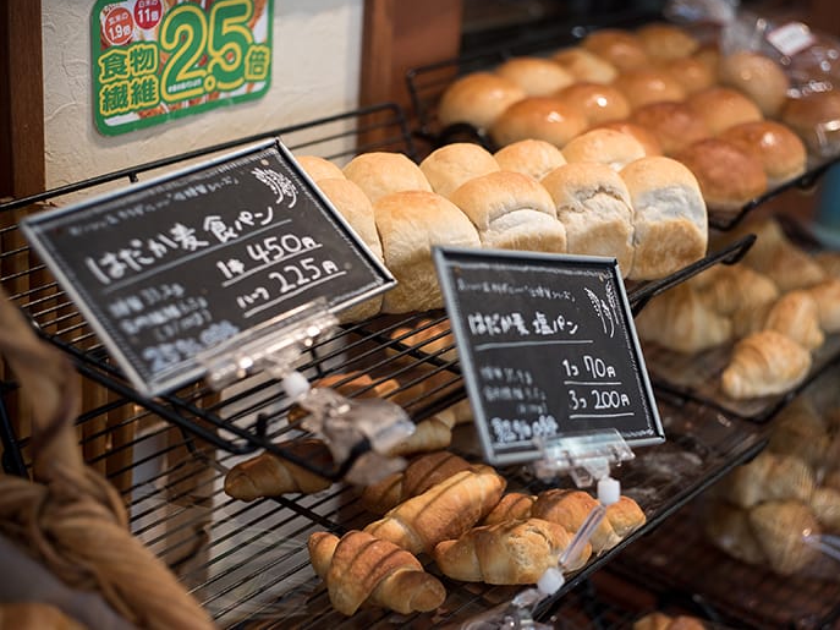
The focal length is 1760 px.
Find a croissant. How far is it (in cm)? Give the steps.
Pixel: (506, 552)
Opposite edges: (435, 560), (588, 548)
Size in the image = sqrt((588 - 435)^2 + (560 - 548)^2) = 153 px
Physical size: about 10.5 cm
Distance from the camera = focal length * physical size / size in the image = 1760 * 10.5 / 153 = 120.8 cm
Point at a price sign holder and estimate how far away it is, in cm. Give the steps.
Pixel: (208, 267)
Opposite edges: (58, 278), (373, 256)
Size in the image = sqrt((373 - 58)^2 + (278 - 256)^2) = 316 px
Physical size: about 19.8 cm
Distance from the camera = focal length * physical size / size in the image = 1760 * 19.8 / 316 = 110.3 cm
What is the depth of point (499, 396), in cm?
110.1
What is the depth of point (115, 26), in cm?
130.1
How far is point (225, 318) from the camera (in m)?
1.08
